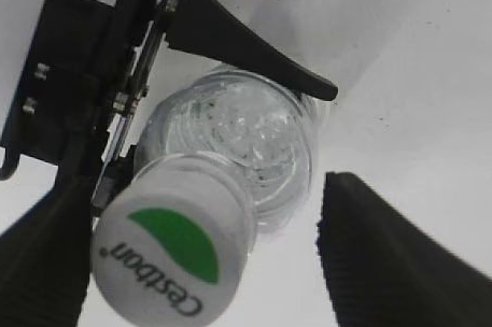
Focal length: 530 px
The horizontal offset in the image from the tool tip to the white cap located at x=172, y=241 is 0.7 cm to the left.
